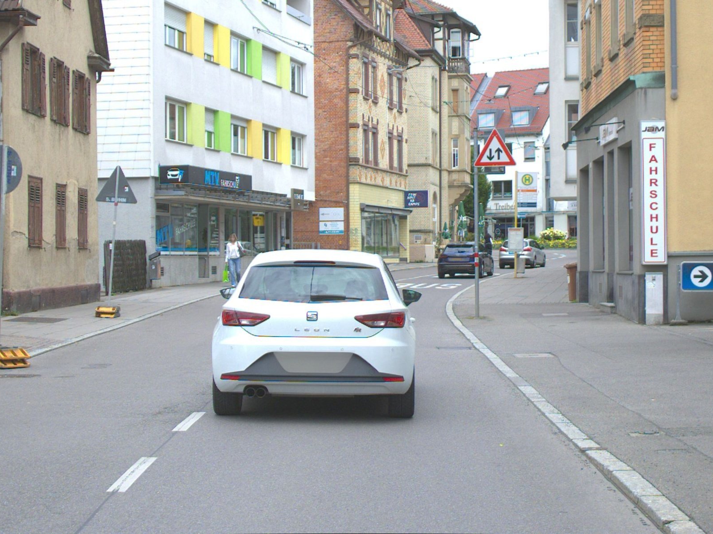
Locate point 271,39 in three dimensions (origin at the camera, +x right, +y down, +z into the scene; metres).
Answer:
(-3.22, -8.58, 57.88)

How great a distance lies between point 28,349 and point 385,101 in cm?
5431

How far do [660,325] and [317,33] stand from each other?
3952cm

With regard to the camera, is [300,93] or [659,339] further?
[300,93]

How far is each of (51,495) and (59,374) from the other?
893 centimetres

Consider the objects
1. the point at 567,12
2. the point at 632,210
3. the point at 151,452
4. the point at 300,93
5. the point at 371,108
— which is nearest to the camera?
the point at 151,452

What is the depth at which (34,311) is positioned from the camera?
3021 cm

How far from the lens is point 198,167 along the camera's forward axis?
47.8m

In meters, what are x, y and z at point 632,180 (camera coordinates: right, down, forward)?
(5.33, -1.67, 29.56)

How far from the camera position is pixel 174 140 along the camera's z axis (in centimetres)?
4796

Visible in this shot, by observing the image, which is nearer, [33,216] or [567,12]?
[33,216]

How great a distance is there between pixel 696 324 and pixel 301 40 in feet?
125

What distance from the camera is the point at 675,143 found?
2662 centimetres

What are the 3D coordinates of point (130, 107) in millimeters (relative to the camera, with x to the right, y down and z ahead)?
(-7057, -4936, 47587)

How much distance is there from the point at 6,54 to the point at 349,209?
142ft

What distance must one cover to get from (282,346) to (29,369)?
7280mm

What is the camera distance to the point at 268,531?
8.18 m

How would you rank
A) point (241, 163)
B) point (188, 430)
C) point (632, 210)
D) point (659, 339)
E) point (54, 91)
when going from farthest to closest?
point (241, 163)
point (54, 91)
point (632, 210)
point (659, 339)
point (188, 430)

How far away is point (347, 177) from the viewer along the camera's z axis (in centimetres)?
7237

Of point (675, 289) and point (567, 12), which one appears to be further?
point (567, 12)

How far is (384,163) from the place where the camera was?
74.2m

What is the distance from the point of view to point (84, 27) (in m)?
34.9

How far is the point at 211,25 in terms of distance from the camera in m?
51.4
